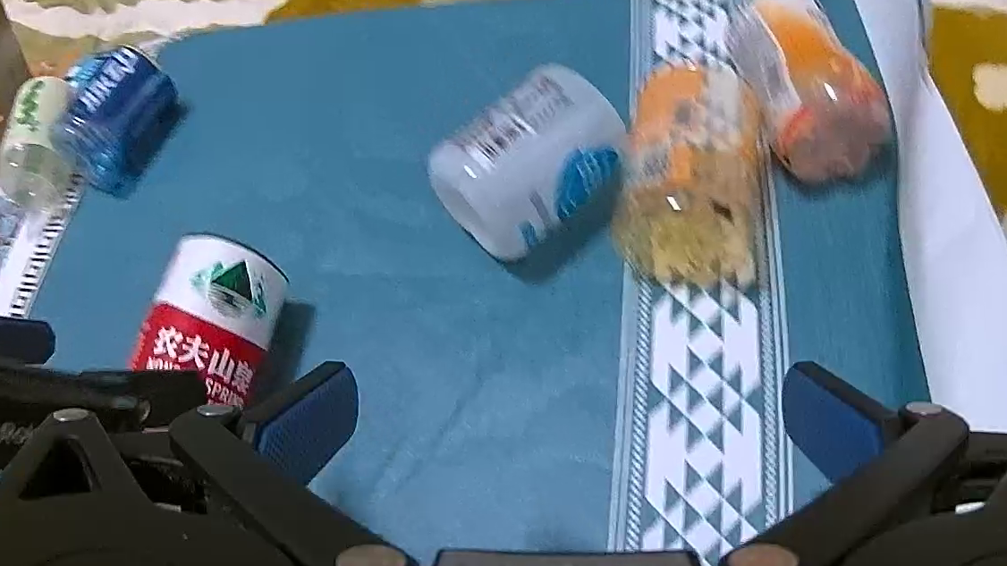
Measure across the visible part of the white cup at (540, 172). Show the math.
True span ≈ 5.8 cm
Opposite edges: (487, 108), (574, 212)
Span in the image = √((574 - 487)² + (212 - 108)²) = 136 px
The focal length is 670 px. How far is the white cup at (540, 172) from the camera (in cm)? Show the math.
Depth = focal length × true span / span in the image = 670 × 5.8 / 136 = 28.6 cm
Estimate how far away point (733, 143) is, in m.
0.259
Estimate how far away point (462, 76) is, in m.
0.379
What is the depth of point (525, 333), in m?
0.283
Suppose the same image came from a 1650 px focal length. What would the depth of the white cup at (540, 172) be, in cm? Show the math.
Depth = focal length × true span / span in the image = 1650 × 5.8 / 136 = 70.4 cm
